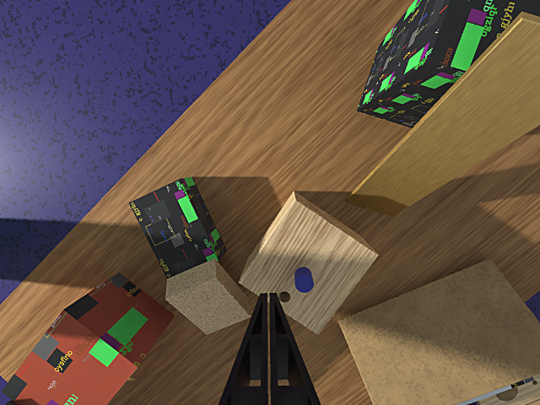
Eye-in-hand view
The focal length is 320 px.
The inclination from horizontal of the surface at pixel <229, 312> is 33 degrees.
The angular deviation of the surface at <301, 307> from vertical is 90 degrees.
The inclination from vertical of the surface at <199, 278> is 33 degrees.
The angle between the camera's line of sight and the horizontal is 82 degrees.
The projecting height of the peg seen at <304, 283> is 1.8 cm.
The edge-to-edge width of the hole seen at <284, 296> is 1.0 cm.
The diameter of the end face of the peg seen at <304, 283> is 1.4 cm.
